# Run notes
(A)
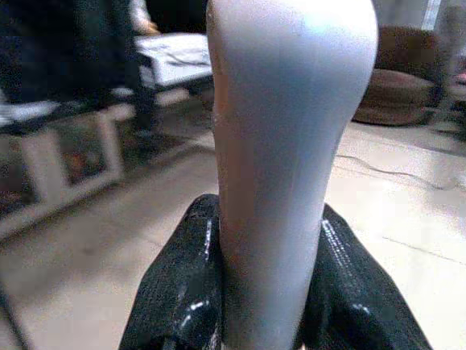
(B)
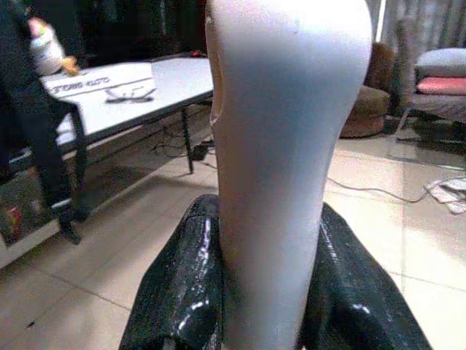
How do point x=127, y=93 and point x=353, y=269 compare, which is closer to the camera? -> point x=353, y=269
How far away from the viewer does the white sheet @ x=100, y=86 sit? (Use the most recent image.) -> 97.1 cm
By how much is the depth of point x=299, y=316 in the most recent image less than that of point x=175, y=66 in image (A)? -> 86.0 cm
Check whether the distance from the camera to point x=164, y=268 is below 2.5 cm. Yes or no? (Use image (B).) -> no
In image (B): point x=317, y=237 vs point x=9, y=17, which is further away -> point x=9, y=17
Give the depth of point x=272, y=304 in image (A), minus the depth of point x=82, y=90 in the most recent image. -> -86.8 cm
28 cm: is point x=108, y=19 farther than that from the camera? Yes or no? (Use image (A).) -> yes
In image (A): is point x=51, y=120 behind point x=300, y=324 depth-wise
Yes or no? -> yes
